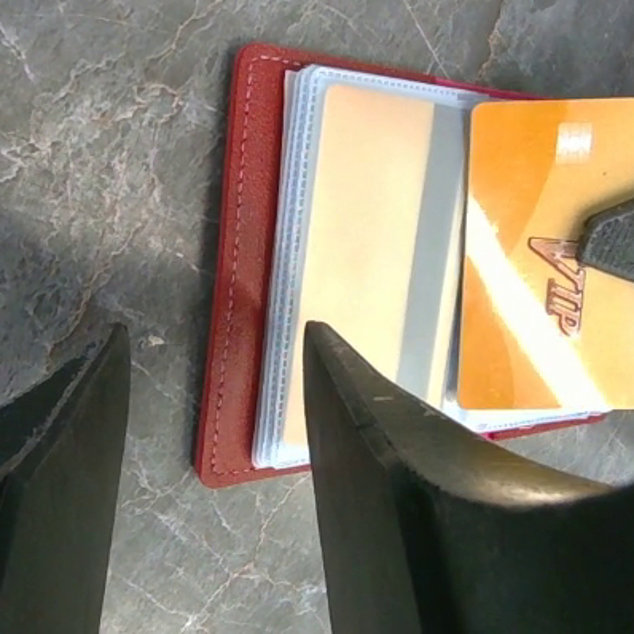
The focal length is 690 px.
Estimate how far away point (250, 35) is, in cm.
15.5
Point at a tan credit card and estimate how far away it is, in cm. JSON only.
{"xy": [561, 324], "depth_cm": 18.4}
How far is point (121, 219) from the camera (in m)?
0.149
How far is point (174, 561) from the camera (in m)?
0.170
